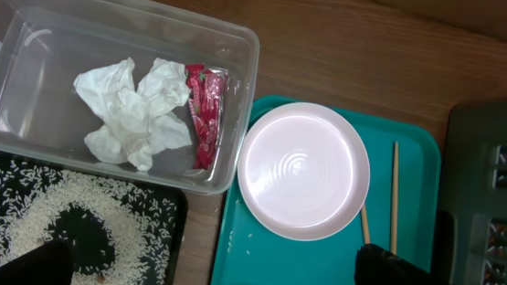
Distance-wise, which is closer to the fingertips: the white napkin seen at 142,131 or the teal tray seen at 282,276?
The white napkin.
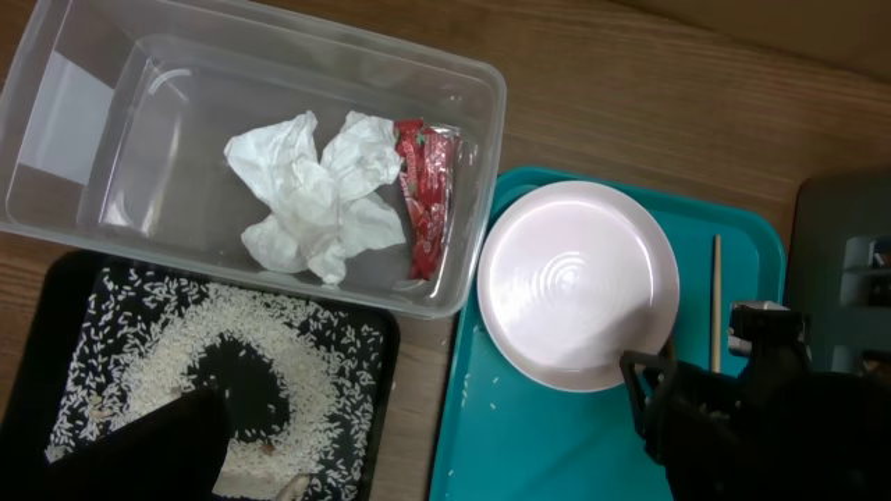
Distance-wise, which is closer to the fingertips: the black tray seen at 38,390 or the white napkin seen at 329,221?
The white napkin.
